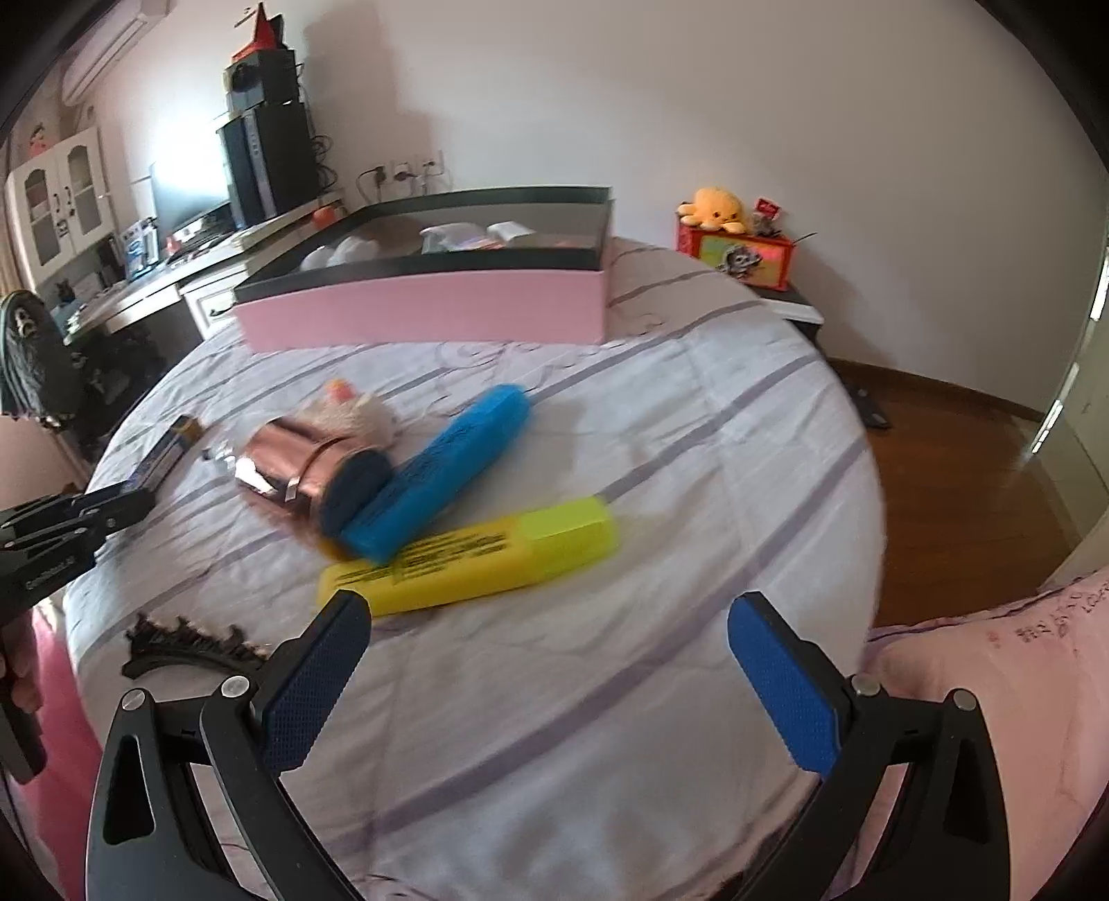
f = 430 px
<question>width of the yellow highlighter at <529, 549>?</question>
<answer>23 mm</answer>
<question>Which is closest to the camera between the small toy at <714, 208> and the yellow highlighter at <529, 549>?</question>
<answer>the yellow highlighter</answer>
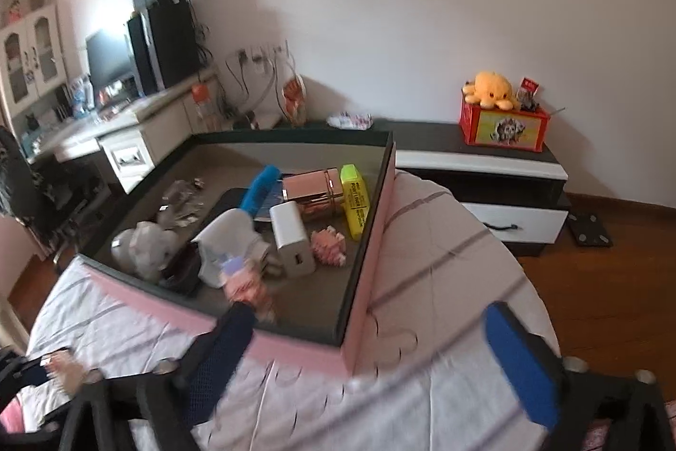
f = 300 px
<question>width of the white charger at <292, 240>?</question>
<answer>24 mm</answer>
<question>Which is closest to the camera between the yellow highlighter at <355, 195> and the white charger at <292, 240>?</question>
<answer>the white charger</answer>
